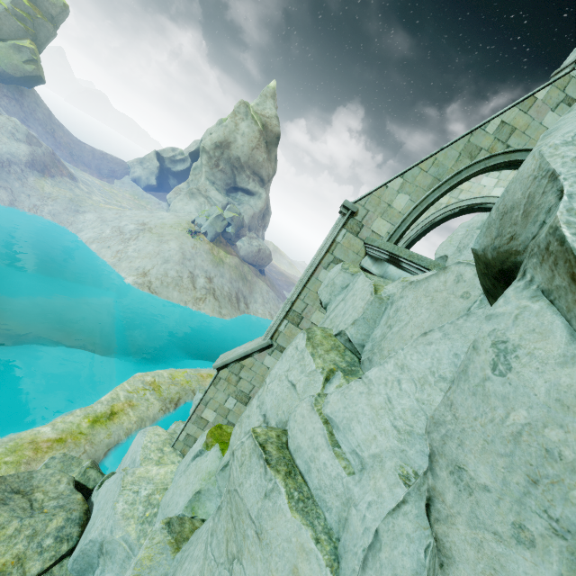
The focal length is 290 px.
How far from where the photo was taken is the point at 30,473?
328 inches

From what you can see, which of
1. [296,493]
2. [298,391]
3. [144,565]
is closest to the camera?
[296,493]

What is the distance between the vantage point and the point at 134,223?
36.4 metres

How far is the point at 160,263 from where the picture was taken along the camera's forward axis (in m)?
33.7

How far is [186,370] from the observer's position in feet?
76.0

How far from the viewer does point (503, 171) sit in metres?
11.8

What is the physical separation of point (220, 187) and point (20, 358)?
123ft

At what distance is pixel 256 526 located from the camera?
2.43 metres

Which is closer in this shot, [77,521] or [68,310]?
[77,521]

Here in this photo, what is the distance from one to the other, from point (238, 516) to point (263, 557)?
1.69 ft

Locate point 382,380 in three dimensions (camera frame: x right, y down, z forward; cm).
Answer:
(84, 82, 255)

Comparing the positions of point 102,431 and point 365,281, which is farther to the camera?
point 102,431

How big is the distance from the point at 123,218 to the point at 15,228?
34.2ft

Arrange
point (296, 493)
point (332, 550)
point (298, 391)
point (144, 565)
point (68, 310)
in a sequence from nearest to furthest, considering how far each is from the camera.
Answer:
point (332, 550), point (296, 493), point (298, 391), point (144, 565), point (68, 310)

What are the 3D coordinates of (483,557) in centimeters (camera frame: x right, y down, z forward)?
(61, 84, 90)

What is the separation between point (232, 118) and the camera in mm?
47438

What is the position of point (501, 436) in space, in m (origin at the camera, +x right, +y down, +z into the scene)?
(0.69, 0.48, 0.93)

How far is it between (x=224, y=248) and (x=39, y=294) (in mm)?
22329

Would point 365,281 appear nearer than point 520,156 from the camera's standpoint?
Yes

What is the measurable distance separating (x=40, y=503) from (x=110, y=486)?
5.27ft

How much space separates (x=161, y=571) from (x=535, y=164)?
7.34m

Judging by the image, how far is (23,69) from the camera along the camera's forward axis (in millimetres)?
44375

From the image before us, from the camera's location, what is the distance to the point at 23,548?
672 cm
